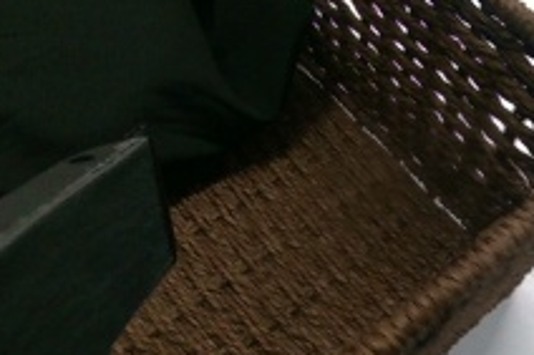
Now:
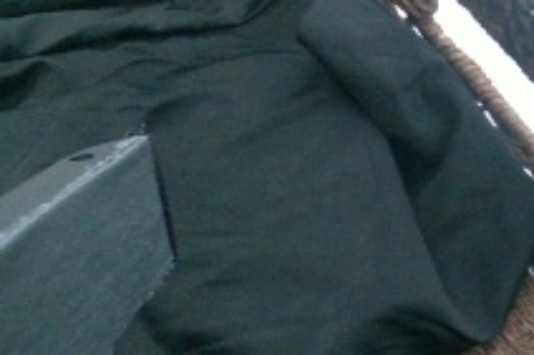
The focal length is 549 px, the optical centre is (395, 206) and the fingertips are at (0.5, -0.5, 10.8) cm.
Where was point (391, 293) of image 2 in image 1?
[169, 70]
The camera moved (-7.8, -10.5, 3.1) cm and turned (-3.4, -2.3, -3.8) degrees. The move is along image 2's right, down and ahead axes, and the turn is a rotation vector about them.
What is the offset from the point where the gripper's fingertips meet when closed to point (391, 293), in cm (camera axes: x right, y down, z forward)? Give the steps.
Match in image 1: (169, 70)
Lens distortion: small
With the camera's turn undone = (169, 70) rotated by (3.4, 2.3, 3.8) degrees = (201, 23)
Disparity in y = 23 − 293 = -270 px
Pixels from centre = 23 − 206 = -183 px
Depth = (focal length × move down − pixels from centre × move ahead) / disparity = (549 × (-10.5) − (-183) × 3.1) / (-270) = (-5764.5 − (-567.3)) / (-270) = -5197.2 / (-270) = 19.2 cm
Right of the camera = (x − centre x) × depth / focal length = (391 − 395) × 19.2 / 549 = -0.1 cm
Down from the camera = (y − centre y) × depth / focal length = (293 − 206) × 19.2 / 549 = 3.0 cm
From the fingertips = (right, down, depth) − fingertips = (-0.1, 3.0, 19.2) − (0.5, -0.5, 10.8) = (-0.6, 3.5, 8.4) cm
If I closed now, would that point be between the fingertips? no
